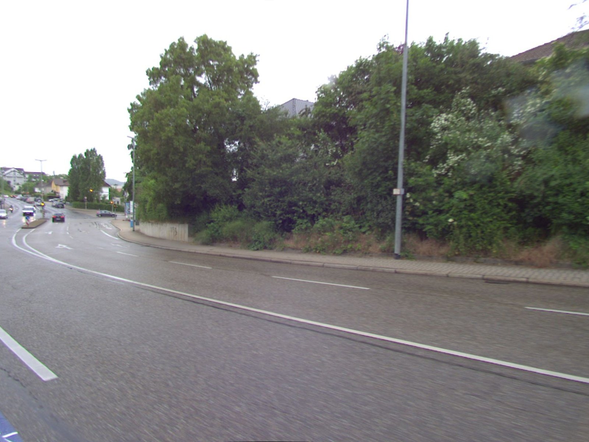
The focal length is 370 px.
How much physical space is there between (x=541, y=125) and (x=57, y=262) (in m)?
17.7

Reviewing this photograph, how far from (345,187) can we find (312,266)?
225 inches

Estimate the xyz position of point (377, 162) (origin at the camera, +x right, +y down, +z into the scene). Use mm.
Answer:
(3150, -2148, 14209)

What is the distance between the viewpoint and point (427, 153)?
1431cm

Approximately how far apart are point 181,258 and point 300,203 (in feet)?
19.8

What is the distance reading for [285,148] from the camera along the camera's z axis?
1687cm

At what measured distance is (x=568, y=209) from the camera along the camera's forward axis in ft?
34.7

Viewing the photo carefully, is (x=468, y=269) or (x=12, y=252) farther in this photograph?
(x=12, y=252)

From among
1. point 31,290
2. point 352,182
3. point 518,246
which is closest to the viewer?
point 31,290

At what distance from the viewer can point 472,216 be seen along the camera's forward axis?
11947 millimetres

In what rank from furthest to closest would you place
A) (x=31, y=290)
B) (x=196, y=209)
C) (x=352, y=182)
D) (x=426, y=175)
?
(x=196, y=209) > (x=352, y=182) > (x=426, y=175) > (x=31, y=290)

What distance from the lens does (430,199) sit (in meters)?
12.7

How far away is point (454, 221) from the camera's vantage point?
1204 centimetres

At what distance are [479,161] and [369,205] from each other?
13.2 ft

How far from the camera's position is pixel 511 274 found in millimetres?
10104

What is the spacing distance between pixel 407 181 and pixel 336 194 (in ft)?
14.3

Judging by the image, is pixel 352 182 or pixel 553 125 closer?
pixel 553 125

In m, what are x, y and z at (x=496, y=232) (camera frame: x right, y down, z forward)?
(6.06, 0.33, 11.52)

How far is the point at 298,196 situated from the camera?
673 inches

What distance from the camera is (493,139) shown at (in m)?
12.9

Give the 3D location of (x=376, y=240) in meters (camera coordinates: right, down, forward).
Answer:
(3.16, 0.73, 14.54)

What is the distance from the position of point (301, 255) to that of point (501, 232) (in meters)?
7.43
